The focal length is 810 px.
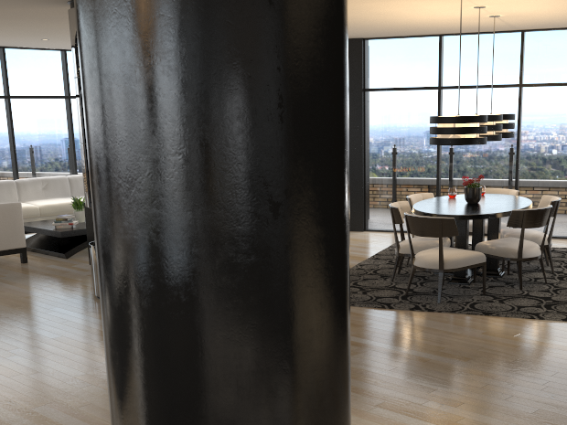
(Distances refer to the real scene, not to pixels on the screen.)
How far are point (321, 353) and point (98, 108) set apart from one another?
3.54ft

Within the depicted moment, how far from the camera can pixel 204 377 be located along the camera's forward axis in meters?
2.64

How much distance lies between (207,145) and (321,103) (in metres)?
0.39

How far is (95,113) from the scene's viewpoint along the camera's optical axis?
2.68m

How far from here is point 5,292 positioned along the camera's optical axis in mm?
8346

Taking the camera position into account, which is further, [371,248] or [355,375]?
[371,248]

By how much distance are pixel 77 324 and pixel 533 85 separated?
273 inches

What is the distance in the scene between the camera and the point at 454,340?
6.13 metres

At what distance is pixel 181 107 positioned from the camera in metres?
2.54

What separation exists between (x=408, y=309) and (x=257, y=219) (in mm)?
4774

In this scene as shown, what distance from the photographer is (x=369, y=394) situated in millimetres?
4972

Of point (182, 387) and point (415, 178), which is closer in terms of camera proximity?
point (182, 387)

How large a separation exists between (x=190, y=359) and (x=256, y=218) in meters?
0.52

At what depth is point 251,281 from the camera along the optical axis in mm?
2610

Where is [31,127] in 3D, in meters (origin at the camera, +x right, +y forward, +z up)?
(-3.81, 12.73, 1.26)

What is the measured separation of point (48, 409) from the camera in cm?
490

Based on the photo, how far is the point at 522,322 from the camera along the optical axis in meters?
6.61

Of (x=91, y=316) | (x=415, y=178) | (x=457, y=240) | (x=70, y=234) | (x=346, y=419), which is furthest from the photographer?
(x=415, y=178)

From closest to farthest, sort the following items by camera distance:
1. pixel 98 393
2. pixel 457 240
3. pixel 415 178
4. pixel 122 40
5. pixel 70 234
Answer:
pixel 122 40, pixel 98 393, pixel 457 240, pixel 70 234, pixel 415 178

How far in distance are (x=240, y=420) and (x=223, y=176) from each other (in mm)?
813

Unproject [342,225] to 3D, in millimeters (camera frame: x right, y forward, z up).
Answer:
(201, 2762, -44)

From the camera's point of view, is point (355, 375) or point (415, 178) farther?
point (415, 178)

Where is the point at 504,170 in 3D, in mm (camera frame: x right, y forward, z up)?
(3048, 11187, 577)
